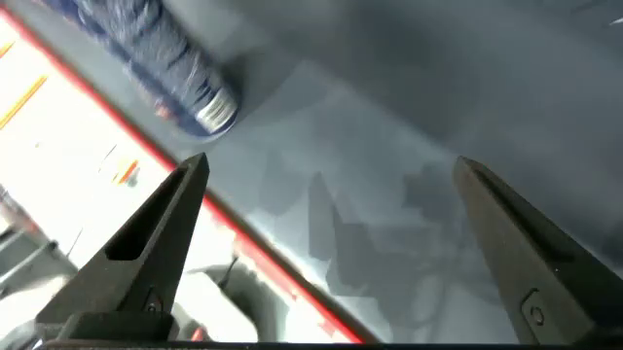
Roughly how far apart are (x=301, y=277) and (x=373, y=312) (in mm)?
57

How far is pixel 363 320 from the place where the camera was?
22.4cm

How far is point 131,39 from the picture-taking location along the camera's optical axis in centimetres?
17.1

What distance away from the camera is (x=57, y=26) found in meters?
0.348

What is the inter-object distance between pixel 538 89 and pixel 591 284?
0.817ft

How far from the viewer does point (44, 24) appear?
35.2cm

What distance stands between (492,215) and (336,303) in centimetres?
15.9

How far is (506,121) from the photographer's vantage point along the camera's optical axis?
25.7 centimetres

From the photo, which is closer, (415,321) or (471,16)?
(415,321)

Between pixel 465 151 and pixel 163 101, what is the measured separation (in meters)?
0.233

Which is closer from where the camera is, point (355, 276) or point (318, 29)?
point (355, 276)

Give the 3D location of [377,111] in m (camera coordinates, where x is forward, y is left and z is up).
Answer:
(0.272, -0.058, 0.054)

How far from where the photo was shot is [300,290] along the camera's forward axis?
9.36 inches

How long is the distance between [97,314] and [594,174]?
1.020ft

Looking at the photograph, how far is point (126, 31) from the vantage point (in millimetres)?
166

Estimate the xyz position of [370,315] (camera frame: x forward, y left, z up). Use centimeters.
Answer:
(22.4, -4.3, -10.0)

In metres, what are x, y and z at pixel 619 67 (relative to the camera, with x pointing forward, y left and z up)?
(0.260, -0.255, 0.088)

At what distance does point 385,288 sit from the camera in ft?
0.750

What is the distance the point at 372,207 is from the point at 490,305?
0.342ft

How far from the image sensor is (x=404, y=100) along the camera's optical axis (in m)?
0.273
